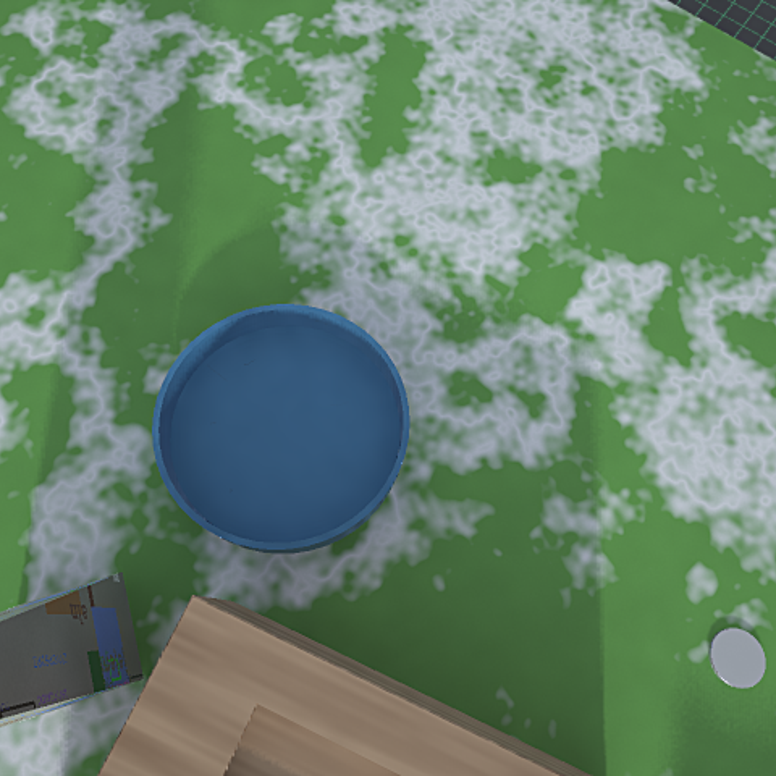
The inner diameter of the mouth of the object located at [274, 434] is 96 mm.
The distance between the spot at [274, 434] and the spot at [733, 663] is 203 mm.
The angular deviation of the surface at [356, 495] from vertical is 90 degrees.
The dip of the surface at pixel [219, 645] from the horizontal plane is 0 degrees.
